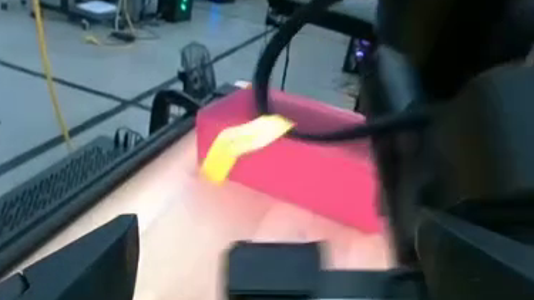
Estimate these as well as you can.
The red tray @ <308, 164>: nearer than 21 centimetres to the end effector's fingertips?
no
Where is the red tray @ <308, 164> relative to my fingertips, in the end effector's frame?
7.1 centimetres to the right, then 13.8 centimetres down, then 37.6 centimetres forward
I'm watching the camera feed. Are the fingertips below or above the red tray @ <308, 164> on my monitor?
below
